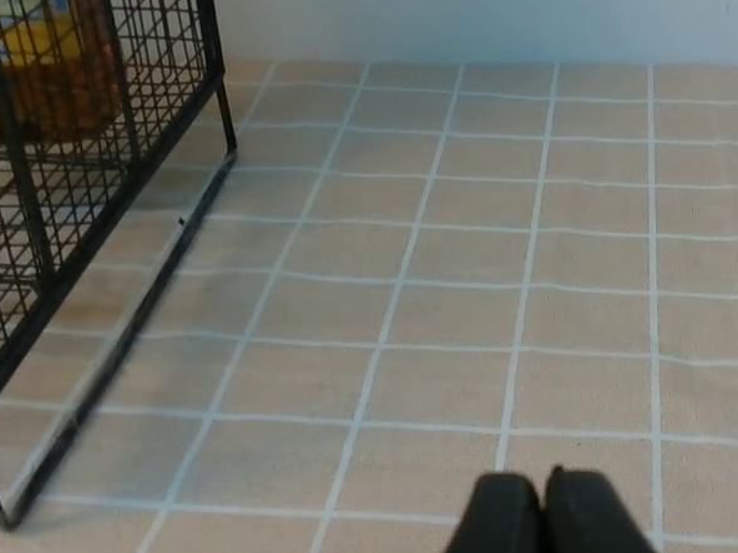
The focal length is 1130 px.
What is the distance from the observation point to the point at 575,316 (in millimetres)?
411

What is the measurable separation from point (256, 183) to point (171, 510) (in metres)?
0.191

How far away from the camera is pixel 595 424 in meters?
0.363

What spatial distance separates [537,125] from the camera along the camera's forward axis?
1.762 feet

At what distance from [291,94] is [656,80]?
0.616 feet

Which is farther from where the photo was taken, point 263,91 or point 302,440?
point 263,91

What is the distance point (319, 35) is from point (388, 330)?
25.9 cm

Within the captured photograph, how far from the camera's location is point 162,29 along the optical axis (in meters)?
0.561

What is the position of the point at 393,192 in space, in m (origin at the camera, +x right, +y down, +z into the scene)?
(0.011, -0.037, 0.491)

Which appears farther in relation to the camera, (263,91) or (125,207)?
(263,91)

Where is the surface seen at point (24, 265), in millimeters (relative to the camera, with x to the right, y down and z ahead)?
(-117, -4, 400)

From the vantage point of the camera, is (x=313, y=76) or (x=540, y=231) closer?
(x=540, y=231)

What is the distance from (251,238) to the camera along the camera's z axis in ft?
1.534

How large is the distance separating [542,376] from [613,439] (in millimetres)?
38

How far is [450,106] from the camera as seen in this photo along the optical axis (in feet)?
1.827

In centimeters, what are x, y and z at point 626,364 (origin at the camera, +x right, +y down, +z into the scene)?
(8.9, 3.1, 38.6)

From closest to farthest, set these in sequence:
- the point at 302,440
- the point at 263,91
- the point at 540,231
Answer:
the point at 302,440 → the point at 540,231 → the point at 263,91

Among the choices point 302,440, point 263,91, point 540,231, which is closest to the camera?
point 302,440

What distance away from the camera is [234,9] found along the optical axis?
616 millimetres

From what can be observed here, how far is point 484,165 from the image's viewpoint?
0.508 meters

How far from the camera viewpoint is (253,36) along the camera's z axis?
0.624m

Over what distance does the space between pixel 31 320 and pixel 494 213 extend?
7.52 inches

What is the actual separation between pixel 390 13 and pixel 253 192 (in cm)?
16.2
